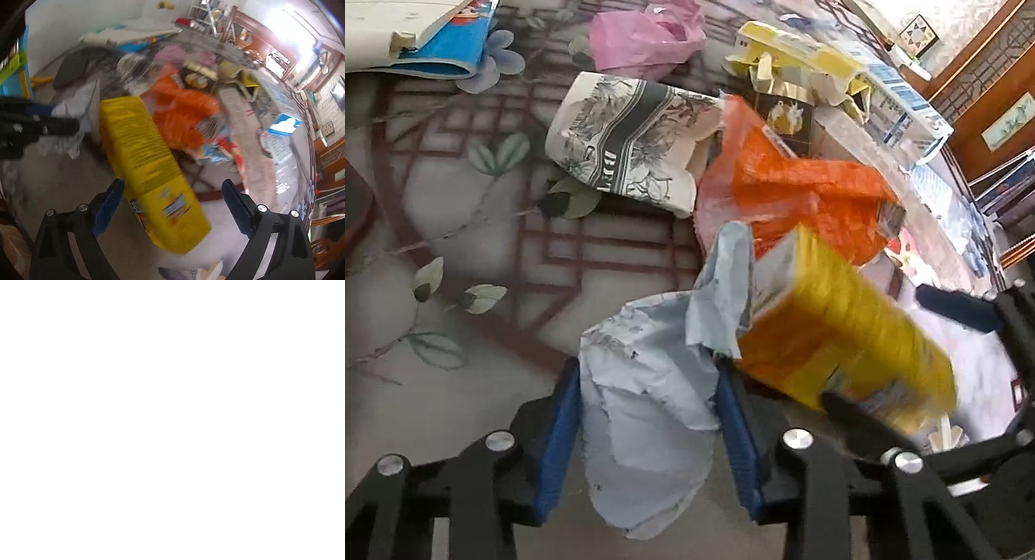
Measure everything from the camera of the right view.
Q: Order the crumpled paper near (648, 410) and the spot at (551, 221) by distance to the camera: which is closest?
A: crumpled paper near (648, 410)
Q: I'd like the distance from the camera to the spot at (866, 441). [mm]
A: 136
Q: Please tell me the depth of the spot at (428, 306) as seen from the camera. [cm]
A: 13.8
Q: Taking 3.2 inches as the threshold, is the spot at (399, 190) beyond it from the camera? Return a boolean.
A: True
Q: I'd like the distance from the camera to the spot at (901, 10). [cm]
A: 221.8
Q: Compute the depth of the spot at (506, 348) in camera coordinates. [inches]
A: 5.8
